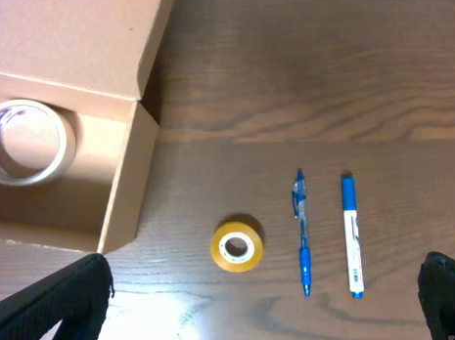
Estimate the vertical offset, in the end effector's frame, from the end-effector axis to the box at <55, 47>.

up: 4.9 cm

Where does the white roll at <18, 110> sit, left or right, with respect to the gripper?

left

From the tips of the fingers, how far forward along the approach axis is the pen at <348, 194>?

25.4 cm

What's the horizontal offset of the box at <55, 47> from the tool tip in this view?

left: 18.2 cm

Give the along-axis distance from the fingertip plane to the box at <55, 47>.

21.9 cm

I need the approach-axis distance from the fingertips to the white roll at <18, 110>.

25.8 cm

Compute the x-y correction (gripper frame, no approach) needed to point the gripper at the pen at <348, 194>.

right: 10.0 cm and down: 11.9 cm

